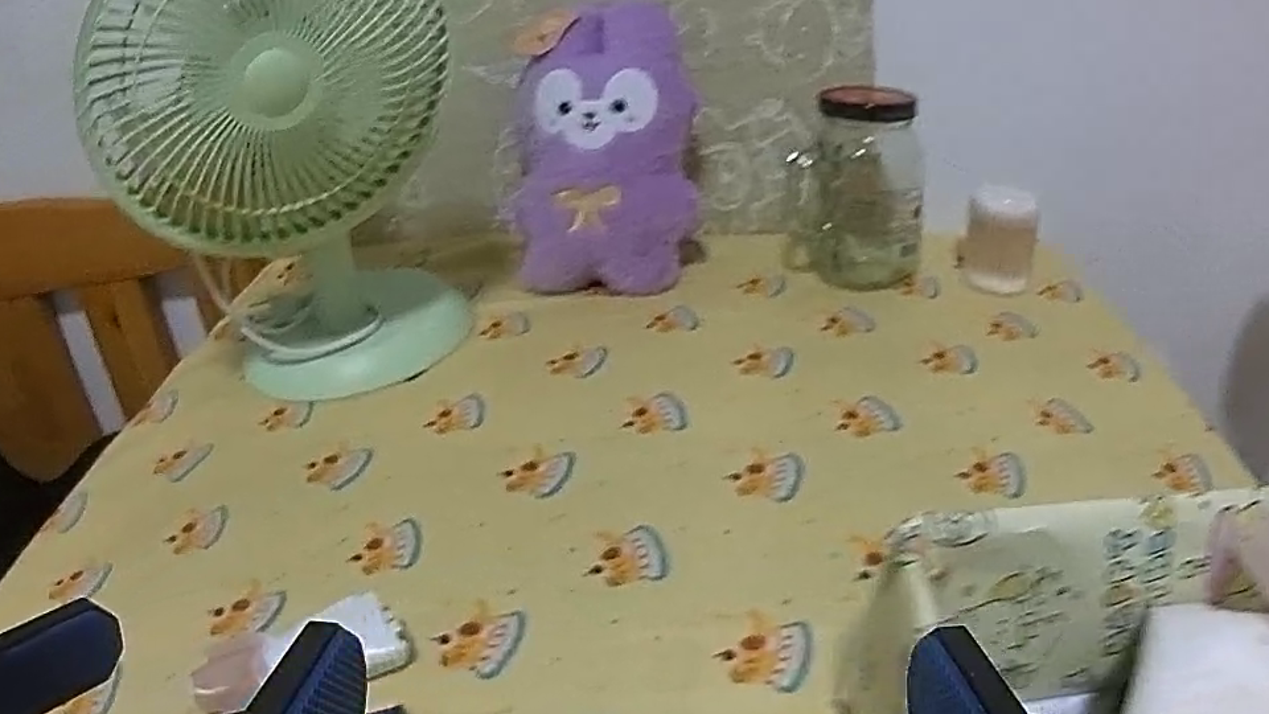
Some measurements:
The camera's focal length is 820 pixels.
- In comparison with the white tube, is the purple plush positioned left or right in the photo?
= right
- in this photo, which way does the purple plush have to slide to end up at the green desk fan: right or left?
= left
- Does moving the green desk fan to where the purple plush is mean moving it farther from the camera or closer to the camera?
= farther
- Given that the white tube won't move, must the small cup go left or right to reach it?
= left
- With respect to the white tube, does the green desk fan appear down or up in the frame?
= up
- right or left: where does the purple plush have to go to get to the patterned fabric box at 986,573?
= right
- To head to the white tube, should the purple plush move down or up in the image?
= down
